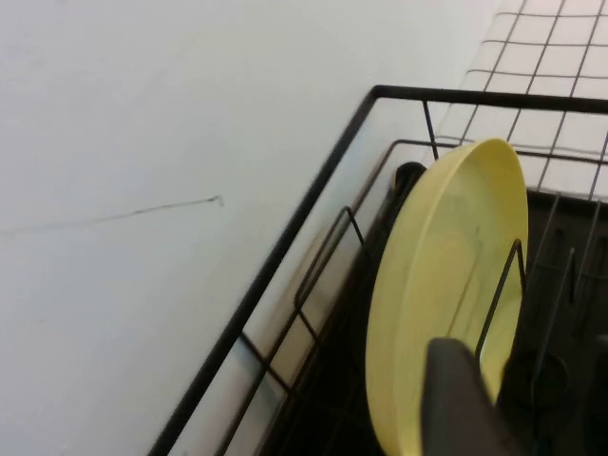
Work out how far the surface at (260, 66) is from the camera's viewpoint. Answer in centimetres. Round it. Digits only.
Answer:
35
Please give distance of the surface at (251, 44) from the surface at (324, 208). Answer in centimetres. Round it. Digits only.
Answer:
16
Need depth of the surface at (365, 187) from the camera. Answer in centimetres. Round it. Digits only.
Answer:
51
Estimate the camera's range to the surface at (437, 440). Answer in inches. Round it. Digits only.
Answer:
3
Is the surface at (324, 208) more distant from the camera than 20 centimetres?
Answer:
Yes
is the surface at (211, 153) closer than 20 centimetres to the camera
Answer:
No
